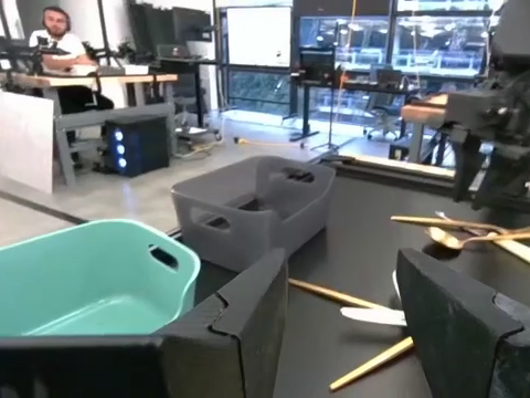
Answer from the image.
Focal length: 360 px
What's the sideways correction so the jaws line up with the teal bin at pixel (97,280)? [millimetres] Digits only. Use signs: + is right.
-205
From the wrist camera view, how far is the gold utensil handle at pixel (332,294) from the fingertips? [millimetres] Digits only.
268
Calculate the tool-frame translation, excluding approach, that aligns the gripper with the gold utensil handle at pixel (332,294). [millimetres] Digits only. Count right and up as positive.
[12, -158]
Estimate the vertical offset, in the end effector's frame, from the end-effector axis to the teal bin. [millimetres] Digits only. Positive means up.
-122
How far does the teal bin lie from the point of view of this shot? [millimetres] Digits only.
324
